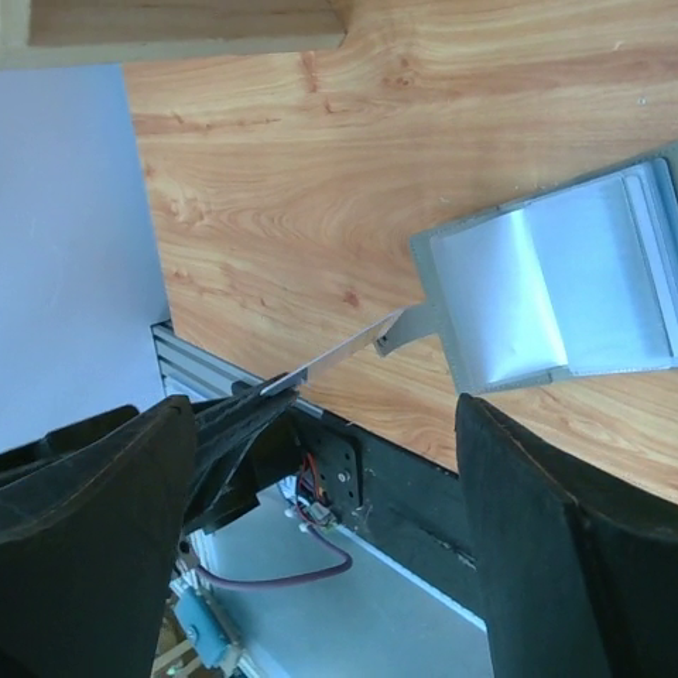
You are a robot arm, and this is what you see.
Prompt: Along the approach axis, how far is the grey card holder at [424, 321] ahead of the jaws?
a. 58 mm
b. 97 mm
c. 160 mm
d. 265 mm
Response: c.

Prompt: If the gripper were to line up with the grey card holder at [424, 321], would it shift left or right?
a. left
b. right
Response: b.

